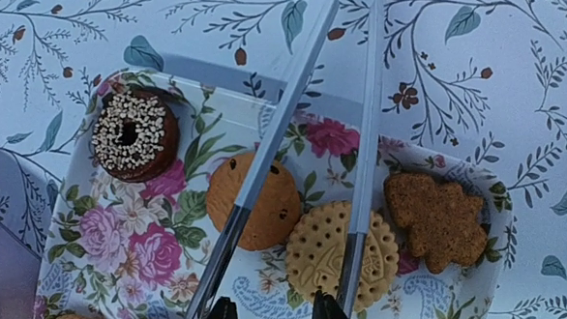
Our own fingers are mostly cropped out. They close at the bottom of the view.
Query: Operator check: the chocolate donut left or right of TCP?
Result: left
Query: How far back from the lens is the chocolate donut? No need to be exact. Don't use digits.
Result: fifteen centimetres
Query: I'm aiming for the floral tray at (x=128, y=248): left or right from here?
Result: left
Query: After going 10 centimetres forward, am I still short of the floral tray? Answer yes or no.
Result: no
